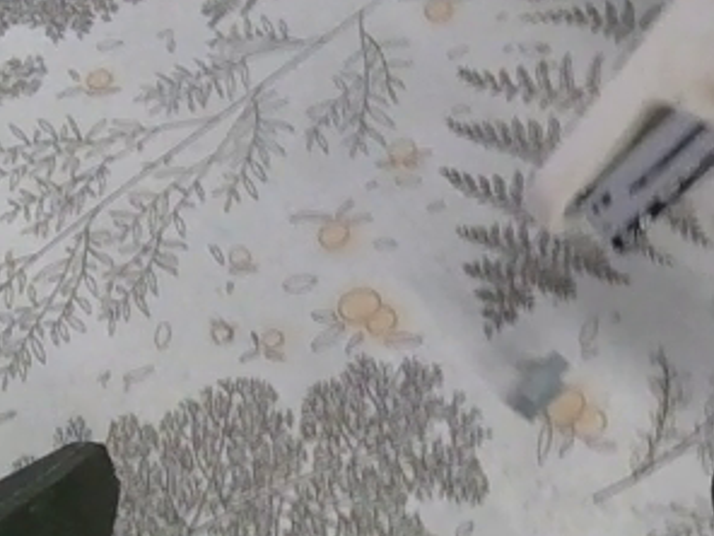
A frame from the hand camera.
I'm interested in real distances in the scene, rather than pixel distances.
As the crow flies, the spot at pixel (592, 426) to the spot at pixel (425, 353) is 0.046 metres.
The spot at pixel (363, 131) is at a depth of 0.308 metres.
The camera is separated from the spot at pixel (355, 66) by 0.321 metres.
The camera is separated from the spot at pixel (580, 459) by 0.247 metres.
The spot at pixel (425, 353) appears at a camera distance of 0.267 metres.
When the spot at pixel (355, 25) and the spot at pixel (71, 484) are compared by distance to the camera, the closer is the spot at pixel (71, 484).
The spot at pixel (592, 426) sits 0.251 metres from the camera.
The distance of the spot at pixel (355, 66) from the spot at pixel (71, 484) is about 0.214 metres.
